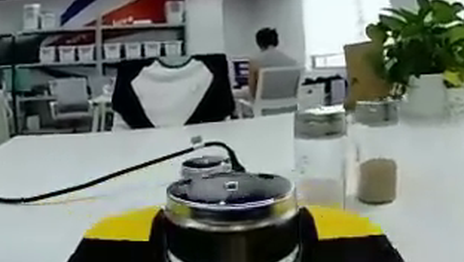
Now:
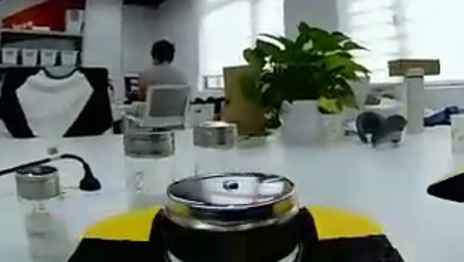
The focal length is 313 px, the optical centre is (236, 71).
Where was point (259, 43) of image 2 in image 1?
[382, 18]
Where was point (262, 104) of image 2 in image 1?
[390, 80]
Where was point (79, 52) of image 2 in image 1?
[183, 42]
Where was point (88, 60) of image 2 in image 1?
[194, 48]
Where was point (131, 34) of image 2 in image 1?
[234, 20]
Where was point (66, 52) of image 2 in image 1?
[170, 43]
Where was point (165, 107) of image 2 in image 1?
[277, 90]
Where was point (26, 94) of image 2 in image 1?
[141, 85]
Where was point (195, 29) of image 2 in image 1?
[298, 10]
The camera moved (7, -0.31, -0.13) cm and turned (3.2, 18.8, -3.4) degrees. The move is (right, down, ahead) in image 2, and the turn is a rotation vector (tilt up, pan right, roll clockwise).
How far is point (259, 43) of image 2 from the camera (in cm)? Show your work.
Same point in image 1: (382, 18)
Lens distortion: too large to triangulate
Depth by eye ≈ 97.0 cm
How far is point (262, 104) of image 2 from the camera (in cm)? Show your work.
Same point in image 1: (390, 80)
Lens distortion: too large to triangulate
Depth by eye ≈ 89.5 cm
